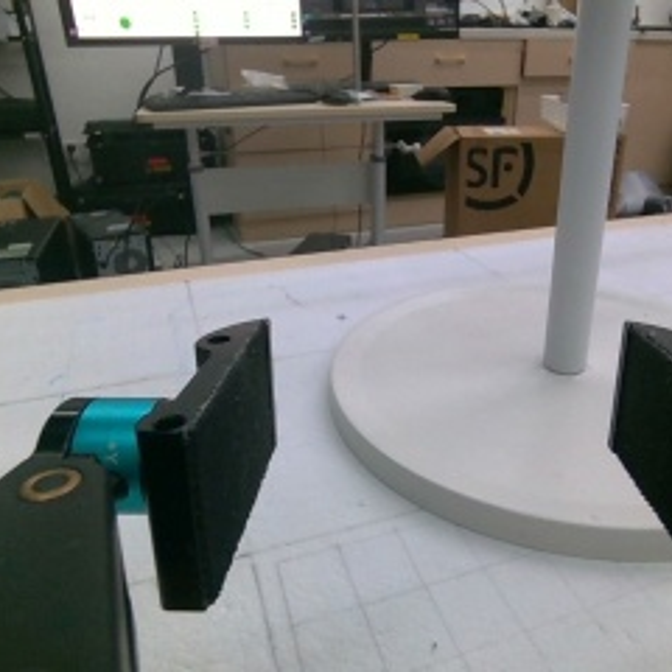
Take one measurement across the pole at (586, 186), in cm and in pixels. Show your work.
True size ≈ 1.9 cm
Endpoints: (560, 183), (610, 189)
Apparent size = √((610 − 560)² + (189 − 183)²) = 50 px
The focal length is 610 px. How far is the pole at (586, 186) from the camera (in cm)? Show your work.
Depth = focal length × true size ÷ apparent size = 610 × 1.9 ÷ 50 = 23.2 cm
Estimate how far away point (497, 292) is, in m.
0.34
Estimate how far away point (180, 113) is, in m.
1.38
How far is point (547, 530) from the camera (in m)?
0.18
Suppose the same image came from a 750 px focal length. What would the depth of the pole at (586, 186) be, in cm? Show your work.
Depth = focal length × true size ÷ apparent size = 750 × 1.9 ÷ 50 = 28.5 cm
